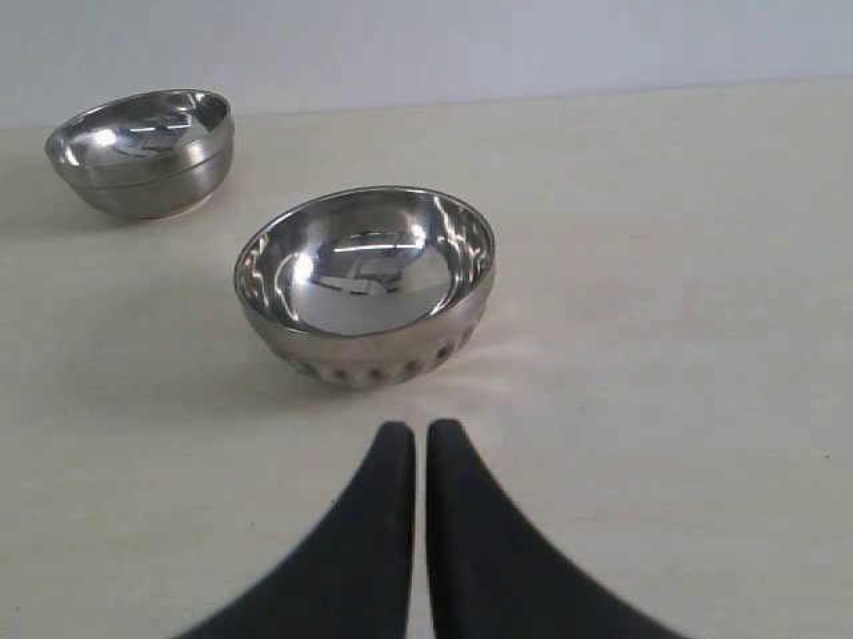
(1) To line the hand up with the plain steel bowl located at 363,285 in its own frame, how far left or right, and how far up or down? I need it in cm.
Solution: You'd move 3.1 centimetres left and 5.2 centimetres down.
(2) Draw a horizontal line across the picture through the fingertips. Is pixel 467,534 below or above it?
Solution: In the picture, pixel 467,534 is below the fingertips.
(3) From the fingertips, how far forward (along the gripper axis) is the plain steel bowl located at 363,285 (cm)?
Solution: 24.1 centimetres or so.
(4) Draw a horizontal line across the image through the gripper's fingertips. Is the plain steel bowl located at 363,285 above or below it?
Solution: The plain steel bowl located at 363,285 appears above the gripper's fingertips in the image.
